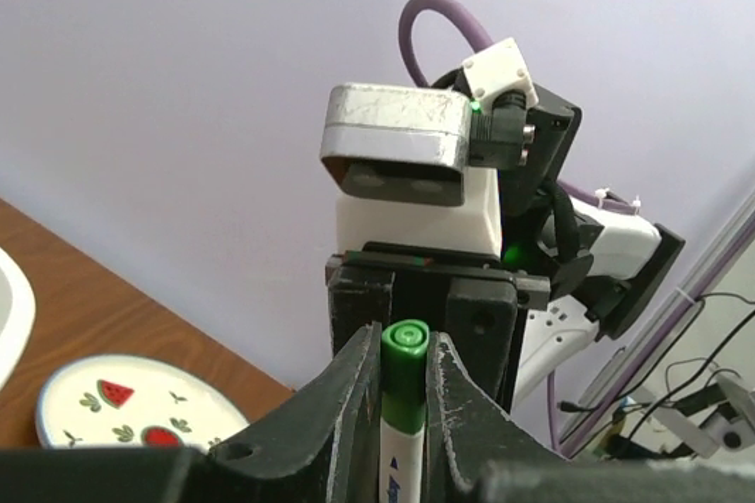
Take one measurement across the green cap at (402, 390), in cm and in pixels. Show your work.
True size ≈ 2.8 cm
Edge pixels: (400, 429), (406, 321)
Size in the image = sqrt((406 - 400)^2 + (429 - 321)^2) = 108 px
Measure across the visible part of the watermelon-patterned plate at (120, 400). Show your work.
True size ≈ 18.8 cm
Edge pixels: (39, 400), (231, 403)
Size in the image = sqrt((231 - 39)^2 + (403 - 400)^2) = 192 px
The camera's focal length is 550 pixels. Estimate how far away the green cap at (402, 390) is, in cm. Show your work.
Depth = focal length * true size / size in the image = 550 * 2.8 / 108 = 14.3 cm
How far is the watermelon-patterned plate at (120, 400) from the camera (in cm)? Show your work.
Depth = focal length * true size / size in the image = 550 * 18.8 / 192 = 53.9 cm
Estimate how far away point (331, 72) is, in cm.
73.5
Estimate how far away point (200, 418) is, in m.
0.558
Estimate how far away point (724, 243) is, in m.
0.752
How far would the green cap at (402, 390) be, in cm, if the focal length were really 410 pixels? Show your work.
Depth = focal length * true size / size in the image = 410 * 2.8 / 108 = 10.6 cm
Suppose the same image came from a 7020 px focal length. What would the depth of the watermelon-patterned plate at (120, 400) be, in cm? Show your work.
Depth = focal length * true size / size in the image = 7020 * 18.8 / 192 = 687.4 cm
